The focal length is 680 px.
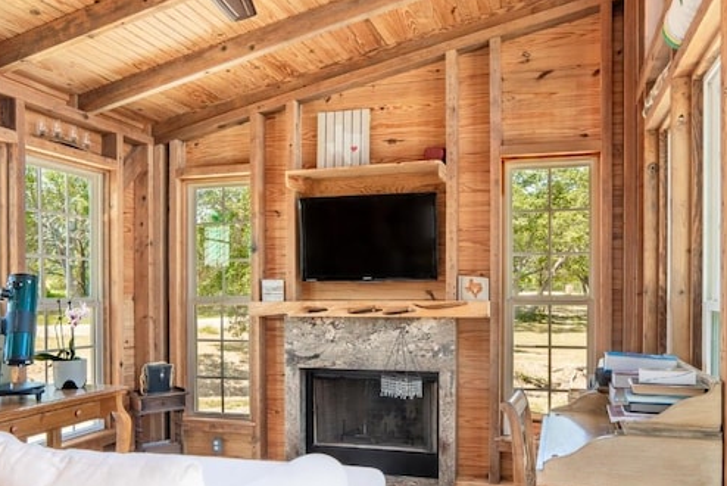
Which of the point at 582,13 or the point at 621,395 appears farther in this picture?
the point at 582,13

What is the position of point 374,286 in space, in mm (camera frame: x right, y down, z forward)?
(78, 308, 4762)

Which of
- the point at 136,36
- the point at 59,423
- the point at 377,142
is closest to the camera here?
the point at 59,423

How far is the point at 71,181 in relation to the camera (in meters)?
4.70

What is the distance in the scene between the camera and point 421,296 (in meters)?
4.66

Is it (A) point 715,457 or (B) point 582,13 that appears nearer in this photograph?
(A) point 715,457

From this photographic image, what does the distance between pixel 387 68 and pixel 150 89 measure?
159cm

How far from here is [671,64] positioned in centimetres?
302

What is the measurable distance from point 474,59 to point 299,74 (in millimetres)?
1241

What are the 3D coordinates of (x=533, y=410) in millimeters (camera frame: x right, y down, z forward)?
(1124, 1105, 4437)

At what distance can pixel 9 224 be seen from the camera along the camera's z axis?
3.99 metres

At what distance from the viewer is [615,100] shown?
168 inches

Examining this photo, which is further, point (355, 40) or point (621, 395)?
point (355, 40)

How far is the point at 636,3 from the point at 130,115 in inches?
139

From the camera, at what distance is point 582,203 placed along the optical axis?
4.40m

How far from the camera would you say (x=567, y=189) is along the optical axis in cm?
443

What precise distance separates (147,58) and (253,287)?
1.72 meters

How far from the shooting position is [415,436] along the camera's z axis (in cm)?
464

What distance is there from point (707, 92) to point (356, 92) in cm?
254

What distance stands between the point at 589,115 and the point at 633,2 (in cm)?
70

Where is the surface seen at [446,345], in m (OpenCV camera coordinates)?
(0.55, 0.67, 4.42)

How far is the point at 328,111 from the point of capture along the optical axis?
4924 millimetres

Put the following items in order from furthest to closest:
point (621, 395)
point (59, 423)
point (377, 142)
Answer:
point (377, 142) > point (59, 423) > point (621, 395)
